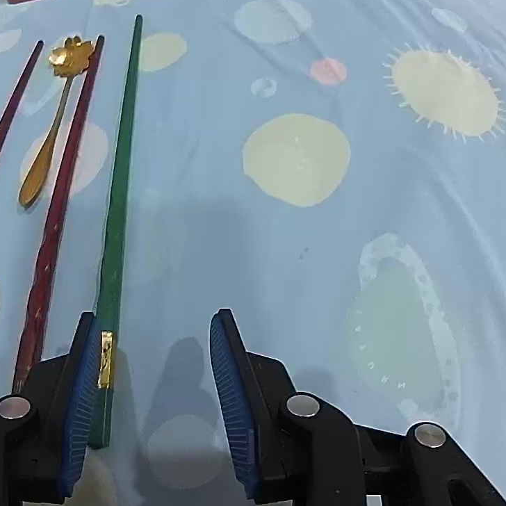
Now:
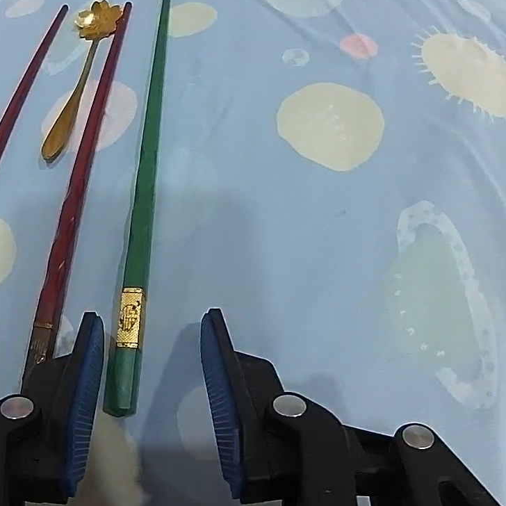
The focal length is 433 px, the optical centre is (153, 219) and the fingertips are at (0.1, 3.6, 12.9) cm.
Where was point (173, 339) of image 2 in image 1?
[163, 358]
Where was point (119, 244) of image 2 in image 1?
[92, 288]
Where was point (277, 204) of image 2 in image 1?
[242, 244]
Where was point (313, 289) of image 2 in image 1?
[276, 327]
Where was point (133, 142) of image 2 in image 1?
[105, 184]
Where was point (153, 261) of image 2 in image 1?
[124, 305]
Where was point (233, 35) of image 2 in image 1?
[203, 67]
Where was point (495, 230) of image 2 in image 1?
[463, 258]
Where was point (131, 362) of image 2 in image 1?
[103, 401]
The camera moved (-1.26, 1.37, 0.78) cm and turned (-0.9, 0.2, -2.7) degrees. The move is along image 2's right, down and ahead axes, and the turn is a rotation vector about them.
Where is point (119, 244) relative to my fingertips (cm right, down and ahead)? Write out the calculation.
Same point in image 1: (92, 288)
Lens distortion: small
Corrected for the turn = (92, 288) rotated by (0.9, -0.2, 2.7) degrees = (88, 278)
Shift in y = 278 - 244 = 34 px
Pixels from centre = 278 - 219 = 59 px
Depth = (focal length · move down - pixels from centre · move ahead) / shift = (433 · 1.37 - 59 · 0.78) / 34 = (593.21 - 46.02) / 34 = 547.19 / 34 = 16.1 cm
Right of the camera = (x - centre x) · depth / focal length = (119 - 153) · 16.1 / 433 = -1.3 cm
Down from the camera = (y - centre y) · depth / focal length = (244 - 219) · 16.1 / 433 = 0.9 cm
From the fingertips = (right, down, depth) - fingertips = (-1.3, 0.9, 16.1) - (0.1, 3.6, 12.9) = (-1.4, -2.7, 3.2) cm
Between the fingers? no
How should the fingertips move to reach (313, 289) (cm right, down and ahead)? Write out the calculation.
Same point in image 1: (276, 327)
Lens distortion: too large to triangulate
Depth by eye ≈ 12.9 cm
Right of the camera ≈ 5.1 cm
Down from the camera ≈ 2.2 cm
From the fingertips = (right, down, depth) - fingertips = (5.1, 2.2, 12.9) - (0.1, 3.6, 12.9) = (5.0, -1.4, 0.0) cm
Between the fingers? maybe
